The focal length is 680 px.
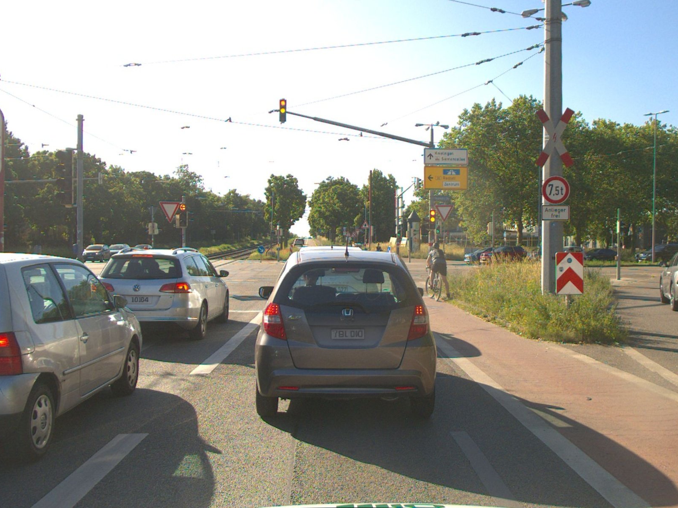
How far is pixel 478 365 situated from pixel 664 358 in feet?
10.1

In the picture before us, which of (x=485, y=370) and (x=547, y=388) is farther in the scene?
(x=485, y=370)

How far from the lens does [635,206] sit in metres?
77.3

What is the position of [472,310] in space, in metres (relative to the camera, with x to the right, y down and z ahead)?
(3.39, 1.37, 17.35)

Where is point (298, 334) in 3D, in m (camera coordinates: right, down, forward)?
(-0.35, 0.67, 5.92)

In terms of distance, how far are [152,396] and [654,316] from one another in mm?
13310

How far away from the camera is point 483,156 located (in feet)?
246

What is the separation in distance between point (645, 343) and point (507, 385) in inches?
198

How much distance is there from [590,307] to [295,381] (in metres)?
8.71

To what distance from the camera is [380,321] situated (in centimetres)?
593

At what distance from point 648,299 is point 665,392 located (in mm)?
15914

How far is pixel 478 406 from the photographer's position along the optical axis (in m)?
6.83

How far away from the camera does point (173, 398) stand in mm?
7124

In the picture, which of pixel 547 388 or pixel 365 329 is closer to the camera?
pixel 365 329

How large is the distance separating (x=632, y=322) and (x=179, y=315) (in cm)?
1000

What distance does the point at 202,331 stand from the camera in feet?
38.2

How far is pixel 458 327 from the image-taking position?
1390cm

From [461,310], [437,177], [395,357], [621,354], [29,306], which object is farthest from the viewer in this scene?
[437,177]

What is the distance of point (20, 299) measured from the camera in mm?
4960

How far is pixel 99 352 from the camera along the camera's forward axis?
605 cm

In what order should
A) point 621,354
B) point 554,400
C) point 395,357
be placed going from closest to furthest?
1. point 395,357
2. point 554,400
3. point 621,354

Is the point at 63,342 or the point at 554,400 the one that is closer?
the point at 63,342

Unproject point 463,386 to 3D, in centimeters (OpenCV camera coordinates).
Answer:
(144, 146, 788)
